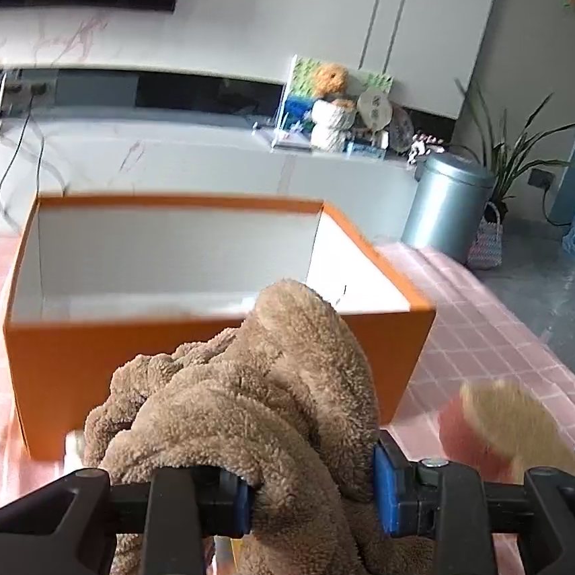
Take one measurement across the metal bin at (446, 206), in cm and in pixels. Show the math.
Real size ≈ 23.2 cm
Edges: (415, 194), (481, 216)
Size in the image = sqrt((481 - 415)^2 + (216 - 194)^2) = 70 px
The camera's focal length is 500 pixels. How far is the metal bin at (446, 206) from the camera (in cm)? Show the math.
Distance = focal length * real size / size in the image = 500 * 23.2 / 70 = 165.7 cm
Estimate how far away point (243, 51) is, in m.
1.498
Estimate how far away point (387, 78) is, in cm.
169.6
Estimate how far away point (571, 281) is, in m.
2.073
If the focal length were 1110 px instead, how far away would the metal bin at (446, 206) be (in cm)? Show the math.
Distance = focal length * real size / size in the image = 1110 * 23.2 / 70 = 367.9 cm
